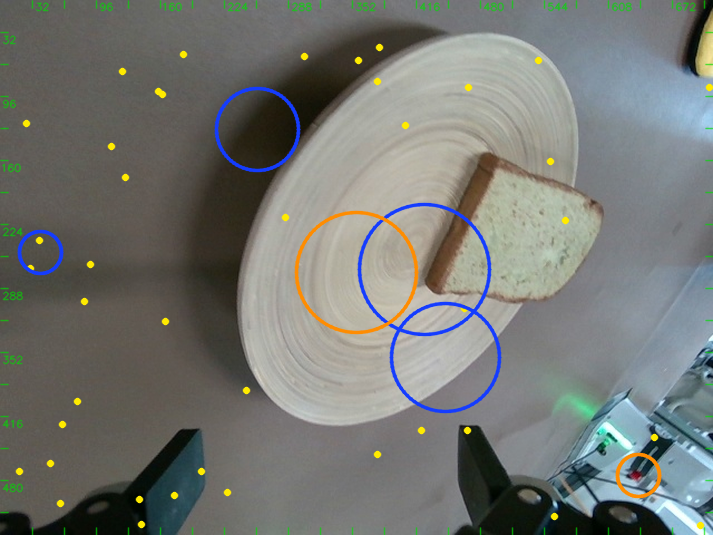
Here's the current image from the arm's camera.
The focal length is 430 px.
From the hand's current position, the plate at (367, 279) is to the right.
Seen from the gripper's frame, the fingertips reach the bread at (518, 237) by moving 139 millimetres right, 75 millimetres up and 193 millimetres forward.
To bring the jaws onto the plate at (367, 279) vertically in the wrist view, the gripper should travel 43 millimetres up.
